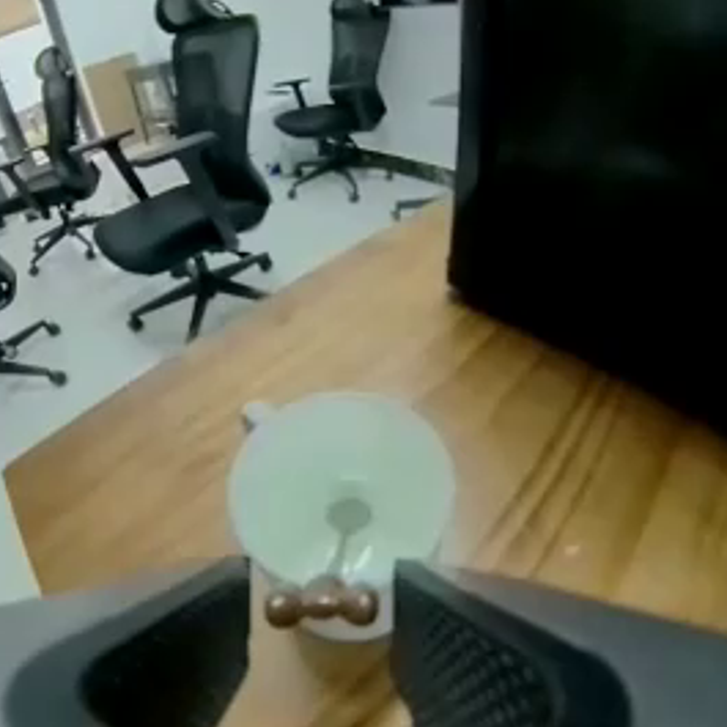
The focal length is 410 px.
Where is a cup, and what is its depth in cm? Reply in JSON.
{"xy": [341, 481], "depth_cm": 14.2}
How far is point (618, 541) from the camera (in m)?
0.19
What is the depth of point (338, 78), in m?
2.08
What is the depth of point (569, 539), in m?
0.20
